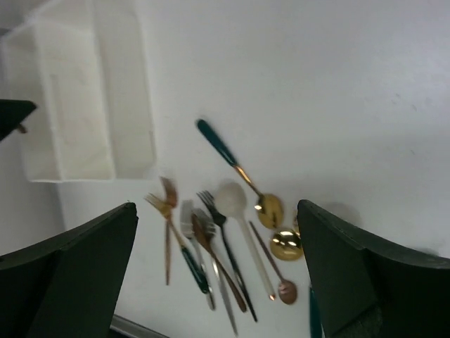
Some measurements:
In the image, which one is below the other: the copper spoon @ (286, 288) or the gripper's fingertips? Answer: The copper spoon @ (286, 288) appears below the gripper's fingertips in the image.
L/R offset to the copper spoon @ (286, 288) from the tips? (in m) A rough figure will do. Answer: Estimate: 0.09 m right.
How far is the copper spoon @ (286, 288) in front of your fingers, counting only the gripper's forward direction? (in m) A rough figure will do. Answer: Roughly 0.04 m.
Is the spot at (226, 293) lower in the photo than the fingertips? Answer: Yes.
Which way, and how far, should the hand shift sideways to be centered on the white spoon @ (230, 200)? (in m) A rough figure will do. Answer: Roughly 0.01 m right for the white spoon @ (230, 200).
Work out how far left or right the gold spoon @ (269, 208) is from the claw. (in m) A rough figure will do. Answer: 0.06 m right to line up with the gold spoon @ (269, 208).
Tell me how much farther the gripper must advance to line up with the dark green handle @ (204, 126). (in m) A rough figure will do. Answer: The dark green handle @ (204, 126): 0.22 m.
